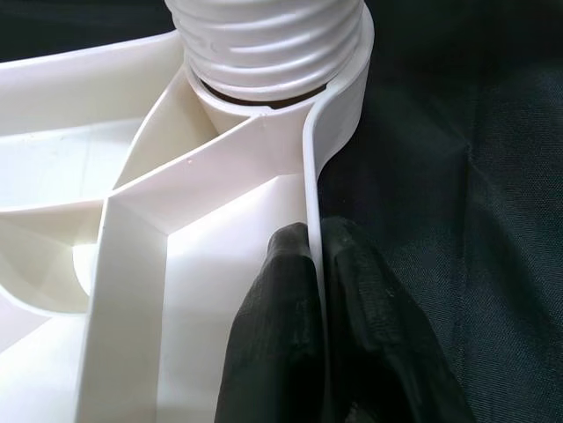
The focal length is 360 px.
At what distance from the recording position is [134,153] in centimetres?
13.2

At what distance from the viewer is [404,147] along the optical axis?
0.138 meters

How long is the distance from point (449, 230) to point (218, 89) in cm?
8.9

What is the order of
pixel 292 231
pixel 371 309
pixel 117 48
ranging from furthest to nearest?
pixel 117 48 > pixel 292 231 > pixel 371 309

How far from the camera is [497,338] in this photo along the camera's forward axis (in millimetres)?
101

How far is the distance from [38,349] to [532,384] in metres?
0.172

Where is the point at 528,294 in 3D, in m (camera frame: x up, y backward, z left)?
(-0.025, -0.104, -0.073)

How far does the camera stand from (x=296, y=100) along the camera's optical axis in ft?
0.358

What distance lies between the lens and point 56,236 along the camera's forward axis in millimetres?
144

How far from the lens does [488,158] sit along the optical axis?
0.130 meters

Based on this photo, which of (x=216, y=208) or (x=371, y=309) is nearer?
(x=371, y=309)

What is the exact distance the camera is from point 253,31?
8.7 centimetres

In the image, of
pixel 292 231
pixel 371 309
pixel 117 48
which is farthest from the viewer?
pixel 117 48

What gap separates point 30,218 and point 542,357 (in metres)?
0.175

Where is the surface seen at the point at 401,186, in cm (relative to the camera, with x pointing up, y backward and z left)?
(0.9, -13.1, -4.4)

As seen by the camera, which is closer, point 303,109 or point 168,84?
point 303,109

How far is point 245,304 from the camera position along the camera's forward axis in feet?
0.222

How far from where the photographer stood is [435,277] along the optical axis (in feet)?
0.369

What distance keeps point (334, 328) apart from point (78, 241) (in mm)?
128

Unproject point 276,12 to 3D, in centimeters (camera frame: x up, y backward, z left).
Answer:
(4.7, -8.3, 0.2)

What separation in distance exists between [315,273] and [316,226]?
1.3 centimetres

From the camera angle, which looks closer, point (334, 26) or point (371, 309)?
point (371, 309)
